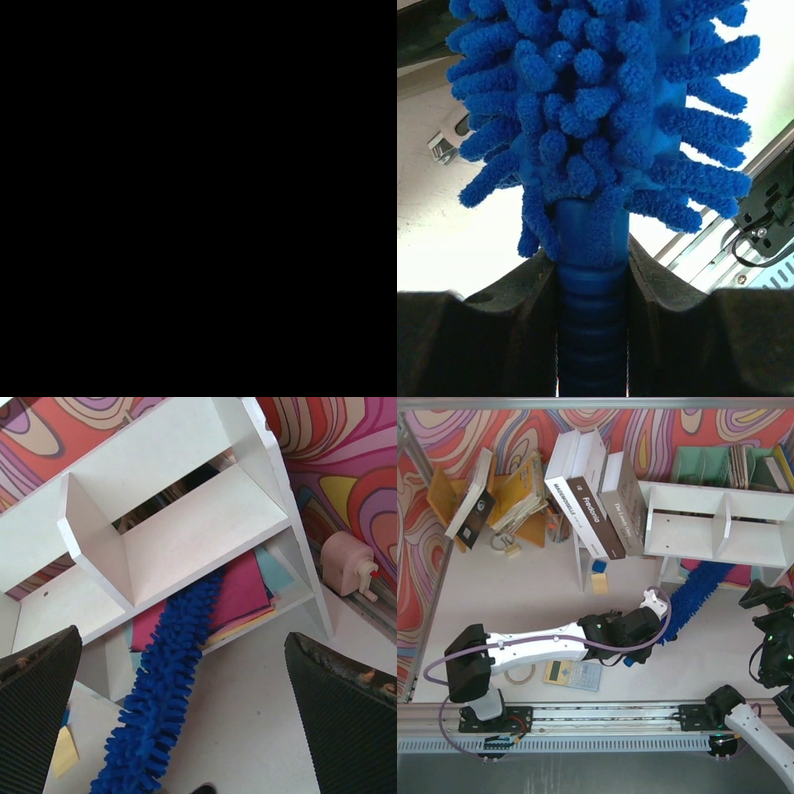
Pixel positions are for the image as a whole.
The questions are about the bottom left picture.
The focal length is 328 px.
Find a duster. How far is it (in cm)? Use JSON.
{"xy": [166, 694], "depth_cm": 36.4}
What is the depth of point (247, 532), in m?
0.34
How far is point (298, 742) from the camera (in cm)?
42.9
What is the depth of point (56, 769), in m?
0.58
